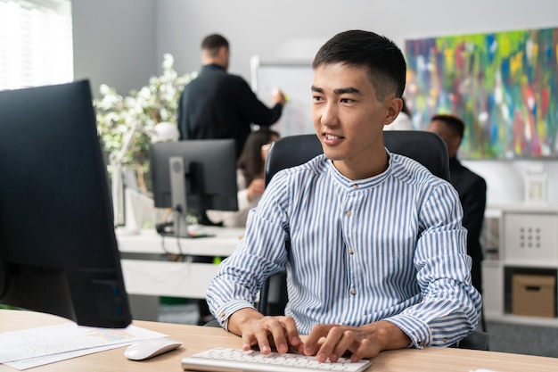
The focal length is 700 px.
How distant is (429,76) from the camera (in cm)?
496

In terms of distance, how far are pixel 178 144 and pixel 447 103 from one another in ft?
8.07

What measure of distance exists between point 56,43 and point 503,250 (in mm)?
3170

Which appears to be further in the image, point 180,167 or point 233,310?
point 180,167

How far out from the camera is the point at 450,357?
3.63 ft

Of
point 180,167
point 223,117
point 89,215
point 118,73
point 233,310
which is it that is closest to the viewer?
point 89,215

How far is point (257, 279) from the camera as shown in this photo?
4.98 ft

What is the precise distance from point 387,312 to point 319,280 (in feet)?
0.53

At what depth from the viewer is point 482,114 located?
190 inches

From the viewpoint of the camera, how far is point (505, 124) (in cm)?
477

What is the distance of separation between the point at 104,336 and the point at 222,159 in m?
1.82

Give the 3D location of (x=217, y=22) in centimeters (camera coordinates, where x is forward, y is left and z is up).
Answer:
(548, 48, 128)

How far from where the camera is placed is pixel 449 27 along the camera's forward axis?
491cm

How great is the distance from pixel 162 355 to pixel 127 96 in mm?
4148

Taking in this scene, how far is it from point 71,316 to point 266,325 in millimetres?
320

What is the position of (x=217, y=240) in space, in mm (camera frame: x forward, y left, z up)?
(3041, 271, -238)

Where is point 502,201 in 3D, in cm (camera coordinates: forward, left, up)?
(482, -155, -11)

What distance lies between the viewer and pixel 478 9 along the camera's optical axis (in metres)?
4.84

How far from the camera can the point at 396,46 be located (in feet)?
5.07

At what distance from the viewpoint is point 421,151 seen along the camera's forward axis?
64.3 inches

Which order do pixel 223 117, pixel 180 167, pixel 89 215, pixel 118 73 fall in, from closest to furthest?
pixel 89 215 < pixel 180 167 < pixel 223 117 < pixel 118 73

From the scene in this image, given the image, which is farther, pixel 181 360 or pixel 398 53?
pixel 398 53

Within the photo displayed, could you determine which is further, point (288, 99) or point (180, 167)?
point (288, 99)
